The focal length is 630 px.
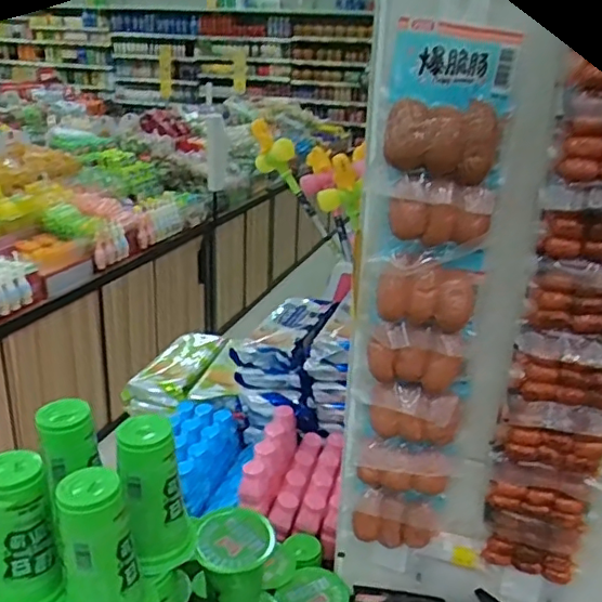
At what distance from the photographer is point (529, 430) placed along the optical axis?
610 millimetres

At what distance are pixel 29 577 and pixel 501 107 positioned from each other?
56.9 cm

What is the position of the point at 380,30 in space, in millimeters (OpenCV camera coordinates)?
(68, -232, 543)

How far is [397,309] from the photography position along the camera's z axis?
58.0cm

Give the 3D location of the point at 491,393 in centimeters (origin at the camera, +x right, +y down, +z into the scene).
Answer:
(18.8, 9.2, 62.7)

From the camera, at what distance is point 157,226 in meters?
2.583

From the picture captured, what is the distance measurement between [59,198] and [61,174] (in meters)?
0.226

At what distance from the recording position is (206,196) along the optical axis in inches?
113.07

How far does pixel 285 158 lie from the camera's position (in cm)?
113.3

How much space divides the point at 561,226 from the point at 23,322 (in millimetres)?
1813

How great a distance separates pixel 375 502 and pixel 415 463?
0.104 metres

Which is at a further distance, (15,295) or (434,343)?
(15,295)

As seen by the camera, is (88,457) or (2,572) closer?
(2,572)

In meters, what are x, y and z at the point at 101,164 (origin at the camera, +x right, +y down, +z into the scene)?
(-0.868, -0.595, 2.751)

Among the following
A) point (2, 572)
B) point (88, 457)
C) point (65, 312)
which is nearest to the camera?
point (2, 572)

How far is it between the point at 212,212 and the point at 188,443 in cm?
204.2

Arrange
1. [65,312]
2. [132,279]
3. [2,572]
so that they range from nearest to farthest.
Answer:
[2,572], [65,312], [132,279]

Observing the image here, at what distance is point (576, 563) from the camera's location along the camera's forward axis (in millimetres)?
658

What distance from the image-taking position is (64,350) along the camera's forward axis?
2222 millimetres

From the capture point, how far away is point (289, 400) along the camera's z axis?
1032mm

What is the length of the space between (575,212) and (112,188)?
95.26 inches

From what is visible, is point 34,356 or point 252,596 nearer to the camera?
point 252,596

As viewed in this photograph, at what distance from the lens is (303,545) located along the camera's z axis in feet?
2.815
